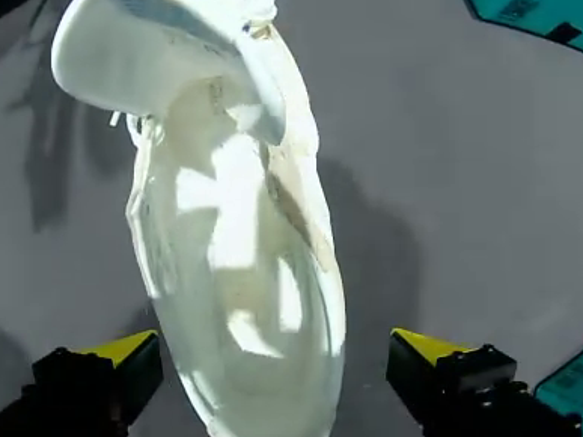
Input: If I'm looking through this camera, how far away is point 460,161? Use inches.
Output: ~9.3 inches
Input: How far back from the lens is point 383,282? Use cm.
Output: ~22.1 centimetres
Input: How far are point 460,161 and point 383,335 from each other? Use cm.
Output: ~15.1 centimetres
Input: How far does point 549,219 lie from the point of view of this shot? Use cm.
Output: ~24.3 centimetres
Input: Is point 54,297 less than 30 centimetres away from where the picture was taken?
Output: yes
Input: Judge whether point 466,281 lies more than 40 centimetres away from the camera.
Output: no
